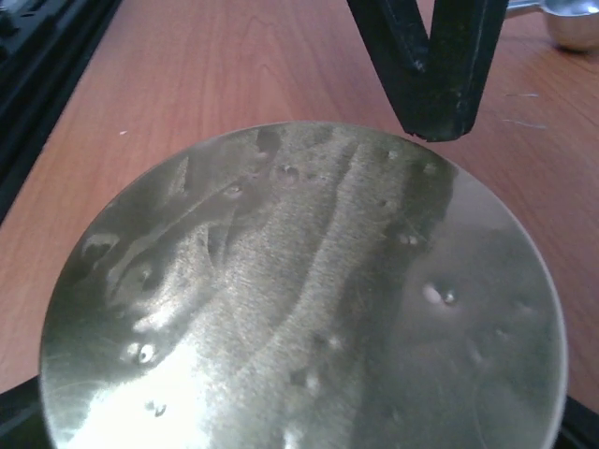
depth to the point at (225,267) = 61mm
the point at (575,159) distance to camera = 175mm
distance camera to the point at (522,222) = 151mm
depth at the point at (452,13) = 64mm
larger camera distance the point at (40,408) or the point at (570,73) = the point at (570,73)
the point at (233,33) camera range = 281mm
